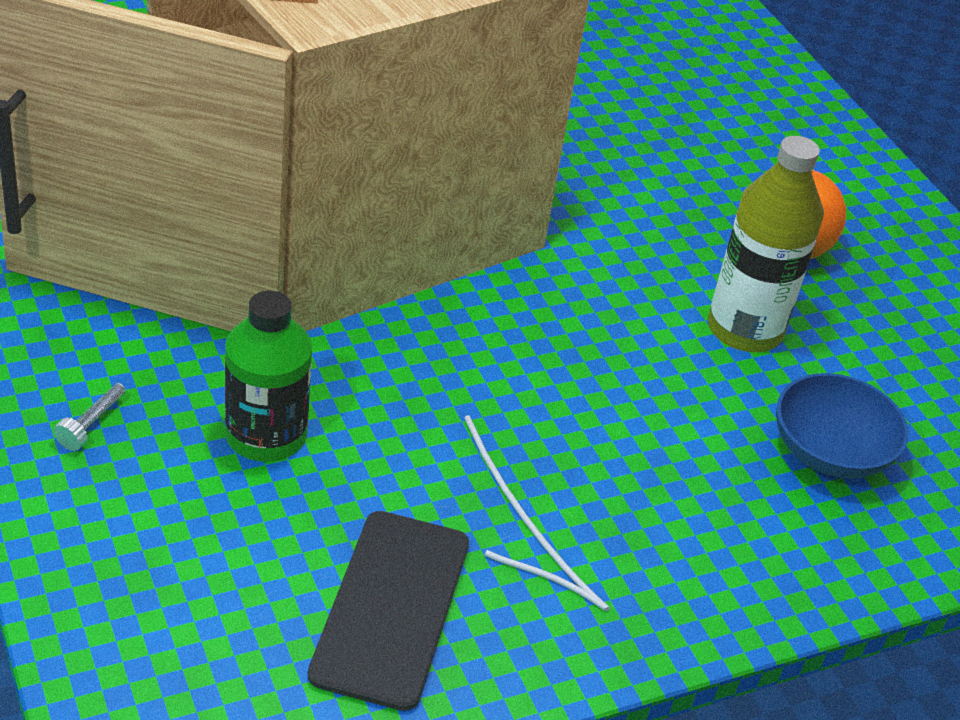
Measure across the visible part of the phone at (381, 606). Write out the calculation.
Physical span ≈ 7.6 cm
Endpoints: (337, 593), (442, 626)
Span in the image = √((442 - 337)² + (626 - 593)²) = 110 px
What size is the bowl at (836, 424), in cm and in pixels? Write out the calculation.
Physical span ≈ 10.3 cm
Endpoints: (777, 405), (904, 447)
Span in the image = √((904 - 777)² + (447 - 405)²) = 134 px
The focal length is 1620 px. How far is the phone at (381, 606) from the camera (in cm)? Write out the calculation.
Depth = focal length · physical span / span in the image = 1620 · 7.6 / 110 = 111.9 cm
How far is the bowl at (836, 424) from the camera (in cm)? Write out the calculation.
Depth = focal length · physical span / span in the image = 1620 · 10.3 / 134 = 124.5 cm
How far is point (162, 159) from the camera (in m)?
1.203
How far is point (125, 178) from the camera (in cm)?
122.5
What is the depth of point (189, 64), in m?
1.139
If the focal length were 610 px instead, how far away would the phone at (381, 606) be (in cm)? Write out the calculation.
Depth = focal length · physical span / span in the image = 610 · 7.6 / 110 = 42.1 cm
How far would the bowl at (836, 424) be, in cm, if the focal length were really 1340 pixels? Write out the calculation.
Depth = focal length · physical span / span in the image = 1340 · 10.3 / 134 = 103.0 cm
